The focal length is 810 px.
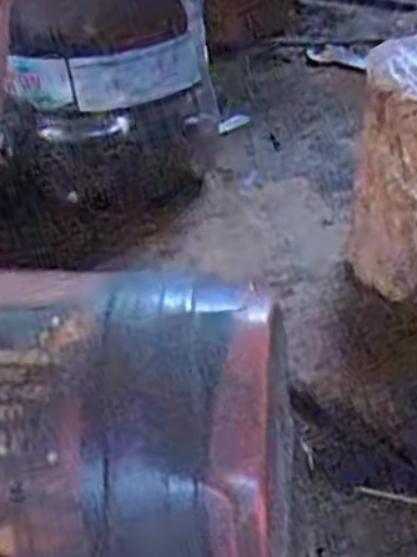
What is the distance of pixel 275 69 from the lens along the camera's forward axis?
1.19m

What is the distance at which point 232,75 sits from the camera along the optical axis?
1.15 meters

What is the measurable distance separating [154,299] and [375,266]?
1.758 feet

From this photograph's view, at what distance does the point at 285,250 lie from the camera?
839 millimetres

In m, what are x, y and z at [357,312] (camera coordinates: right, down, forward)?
(0.139, 0.032, 0.746)

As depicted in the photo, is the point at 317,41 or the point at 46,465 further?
the point at 317,41

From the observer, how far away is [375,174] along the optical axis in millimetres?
713

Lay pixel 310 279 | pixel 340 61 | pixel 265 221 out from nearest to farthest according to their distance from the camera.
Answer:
pixel 310 279
pixel 265 221
pixel 340 61

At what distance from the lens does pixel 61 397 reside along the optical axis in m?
0.22

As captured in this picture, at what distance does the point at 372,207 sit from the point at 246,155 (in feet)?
1.03

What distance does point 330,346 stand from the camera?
0.70 meters

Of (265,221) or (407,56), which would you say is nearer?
(407,56)

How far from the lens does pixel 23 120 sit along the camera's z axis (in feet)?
2.87

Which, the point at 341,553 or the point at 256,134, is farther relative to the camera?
the point at 256,134

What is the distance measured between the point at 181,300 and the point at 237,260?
59.1 cm

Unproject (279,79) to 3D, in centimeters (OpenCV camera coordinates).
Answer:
(10.2, -28.8, 116.0)

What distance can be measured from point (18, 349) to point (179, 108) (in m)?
0.71

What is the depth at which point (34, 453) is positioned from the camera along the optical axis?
8.38 inches

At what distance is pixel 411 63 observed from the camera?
0.70 m

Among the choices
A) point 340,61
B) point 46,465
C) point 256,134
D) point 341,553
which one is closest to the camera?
point 46,465

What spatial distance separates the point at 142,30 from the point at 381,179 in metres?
0.44

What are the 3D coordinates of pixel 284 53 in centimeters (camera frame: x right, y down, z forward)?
(11.6, -34.5, 122.8)
